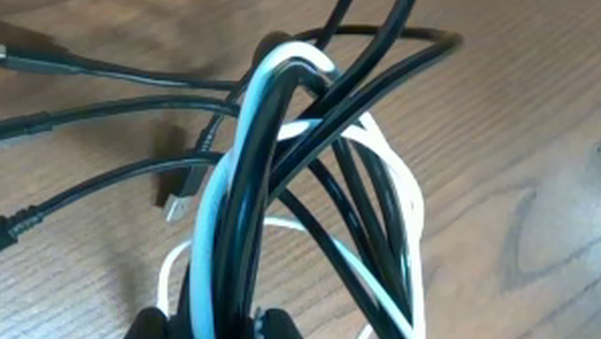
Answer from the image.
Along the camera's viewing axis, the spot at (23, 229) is 26 centimetres out.
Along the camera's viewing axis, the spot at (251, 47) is 32 centimetres out.
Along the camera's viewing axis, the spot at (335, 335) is 33 centimetres out.
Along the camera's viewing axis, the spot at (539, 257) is 40 centimetres out.
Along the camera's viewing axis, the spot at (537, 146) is 41 centimetres out.
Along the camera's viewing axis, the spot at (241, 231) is 10 centimetres out.
